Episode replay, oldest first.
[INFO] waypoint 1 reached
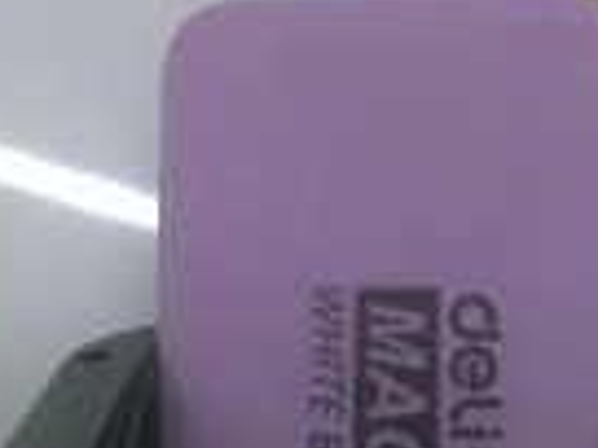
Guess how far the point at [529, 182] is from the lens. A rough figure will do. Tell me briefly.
Maybe 9 cm.
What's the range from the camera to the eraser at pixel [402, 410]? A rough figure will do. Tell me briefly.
Roughly 8 cm from the viewpoint.
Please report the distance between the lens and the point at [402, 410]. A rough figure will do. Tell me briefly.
Maybe 8 cm.
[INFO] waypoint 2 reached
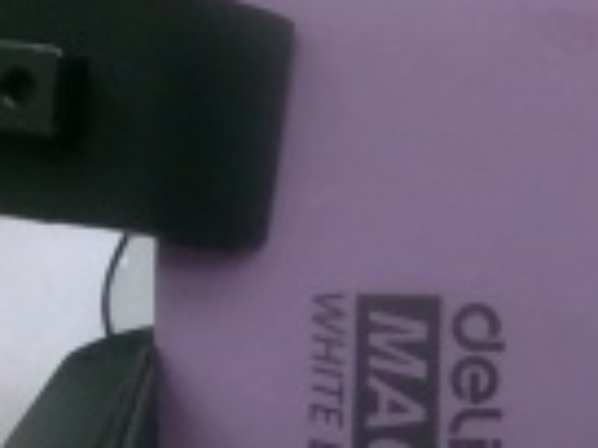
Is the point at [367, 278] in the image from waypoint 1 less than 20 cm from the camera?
Yes
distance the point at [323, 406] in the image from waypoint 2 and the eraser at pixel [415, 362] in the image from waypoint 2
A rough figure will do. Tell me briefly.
About 1 cm apart.
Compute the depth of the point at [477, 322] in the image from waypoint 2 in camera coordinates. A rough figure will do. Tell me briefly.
8 cm from the camera.
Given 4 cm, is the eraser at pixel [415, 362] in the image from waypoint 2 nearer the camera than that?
No
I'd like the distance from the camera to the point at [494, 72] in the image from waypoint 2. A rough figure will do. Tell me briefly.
Looks like 8 cm.
